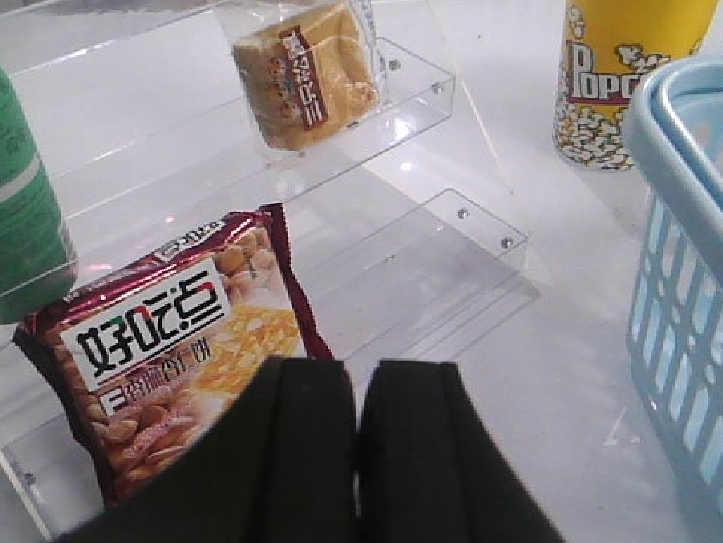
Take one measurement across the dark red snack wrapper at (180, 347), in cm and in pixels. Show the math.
Physical size ≈ 13.5 cm
Endpoints: (66, 413), (296, 282)
Size in the image = √((296 − 66)² + (413 − 282)²) = 265 px
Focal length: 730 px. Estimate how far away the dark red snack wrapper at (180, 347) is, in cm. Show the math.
Depth = focal length × physical size ÷ size in the image = 730 × 13.5 ÷ 265 = 37.2 cm
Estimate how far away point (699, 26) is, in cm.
53.0
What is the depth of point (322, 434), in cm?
9.3
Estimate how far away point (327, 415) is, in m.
0.098
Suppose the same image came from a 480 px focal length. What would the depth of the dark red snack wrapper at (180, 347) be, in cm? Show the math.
Depth = focal length × physical size ÷ size in the image = 480 × 13.5 ÷ 265 = 24.5 cm
